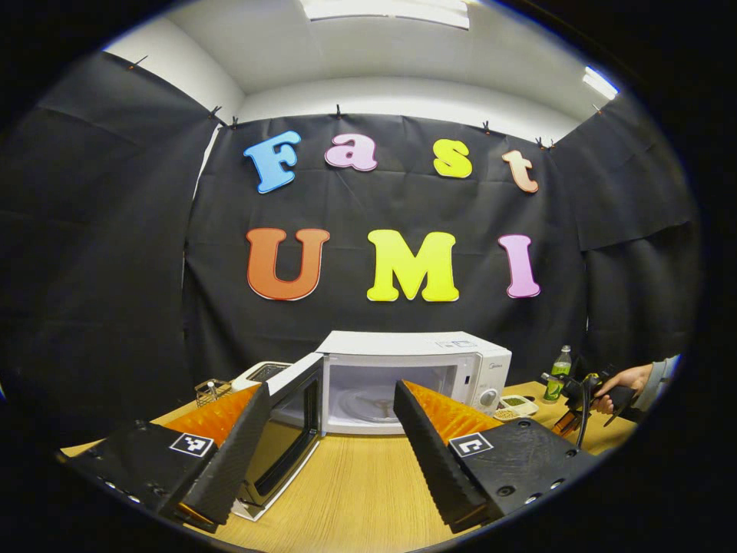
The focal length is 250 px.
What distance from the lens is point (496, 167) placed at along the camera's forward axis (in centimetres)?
92.4

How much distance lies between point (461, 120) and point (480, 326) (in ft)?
3.952

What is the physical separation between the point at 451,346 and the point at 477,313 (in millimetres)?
412

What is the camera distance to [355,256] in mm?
868

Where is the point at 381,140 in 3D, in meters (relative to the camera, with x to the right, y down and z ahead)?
(0.077, -0.696, 0.950)

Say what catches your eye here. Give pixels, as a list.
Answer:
- white wall (404, 96)

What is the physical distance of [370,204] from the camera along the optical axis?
0.899 m

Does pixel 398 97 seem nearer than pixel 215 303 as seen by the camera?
No

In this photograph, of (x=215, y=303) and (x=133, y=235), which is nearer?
(x=133, y=235)

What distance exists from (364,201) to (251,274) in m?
0.530

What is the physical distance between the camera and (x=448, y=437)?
7.7 centimetres

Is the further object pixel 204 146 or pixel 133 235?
pixel 204 146

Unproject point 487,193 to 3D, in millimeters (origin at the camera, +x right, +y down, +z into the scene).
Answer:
(511, -392, 901)

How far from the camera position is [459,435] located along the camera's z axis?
0.251ft

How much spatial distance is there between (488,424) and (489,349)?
0.416 meters

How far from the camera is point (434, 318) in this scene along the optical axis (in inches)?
33.00

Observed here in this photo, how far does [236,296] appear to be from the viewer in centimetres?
81.7

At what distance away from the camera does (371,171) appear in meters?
0.920
